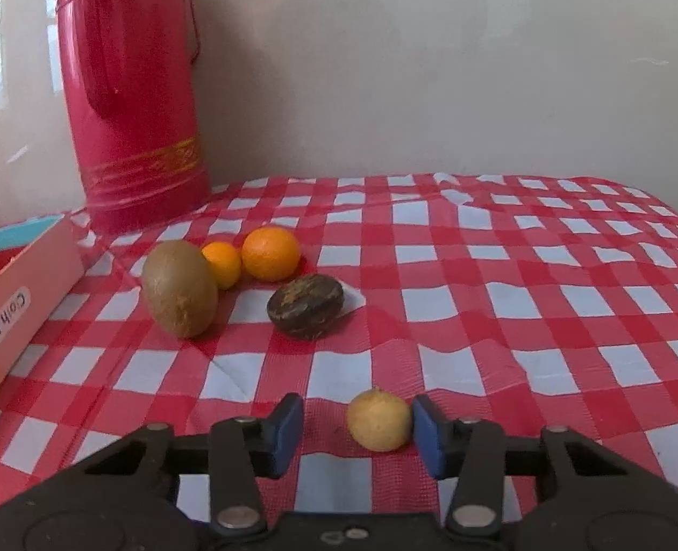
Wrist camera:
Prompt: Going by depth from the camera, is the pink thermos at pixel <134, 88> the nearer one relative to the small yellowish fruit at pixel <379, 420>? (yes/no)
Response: no

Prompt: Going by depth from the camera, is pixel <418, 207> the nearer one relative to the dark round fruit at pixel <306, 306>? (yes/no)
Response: no

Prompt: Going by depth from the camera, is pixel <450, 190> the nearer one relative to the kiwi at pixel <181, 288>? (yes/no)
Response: no

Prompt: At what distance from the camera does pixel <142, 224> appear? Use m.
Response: 0.377 meters

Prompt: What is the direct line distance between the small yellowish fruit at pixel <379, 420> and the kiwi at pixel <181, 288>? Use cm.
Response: 12.5 centimeters

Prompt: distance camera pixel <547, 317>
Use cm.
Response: 21.8 centimeters

